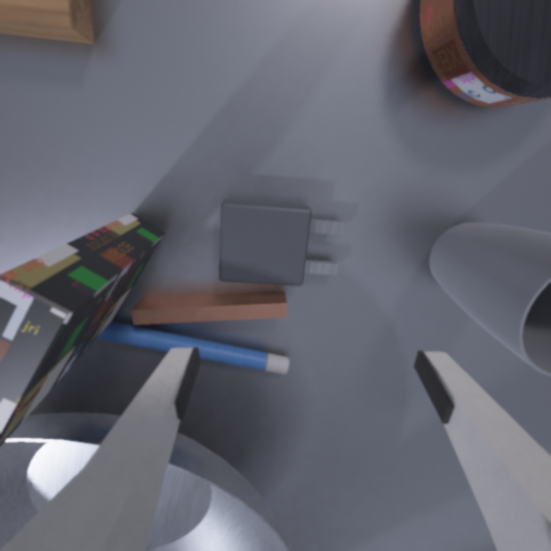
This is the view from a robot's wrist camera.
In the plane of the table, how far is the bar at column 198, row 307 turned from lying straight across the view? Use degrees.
2
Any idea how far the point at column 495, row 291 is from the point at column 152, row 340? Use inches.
6.5
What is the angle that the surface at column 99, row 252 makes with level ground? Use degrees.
90
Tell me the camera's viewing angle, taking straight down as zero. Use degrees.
20
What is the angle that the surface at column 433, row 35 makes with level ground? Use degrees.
90
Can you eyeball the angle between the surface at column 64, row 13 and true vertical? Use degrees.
88
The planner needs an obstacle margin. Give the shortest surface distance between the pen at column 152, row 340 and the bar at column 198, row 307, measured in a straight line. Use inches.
0.3
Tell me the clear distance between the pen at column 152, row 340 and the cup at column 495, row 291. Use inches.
3.7
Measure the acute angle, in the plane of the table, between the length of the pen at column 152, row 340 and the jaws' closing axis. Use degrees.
15
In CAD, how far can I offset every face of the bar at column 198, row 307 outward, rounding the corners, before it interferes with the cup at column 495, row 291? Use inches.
3.1
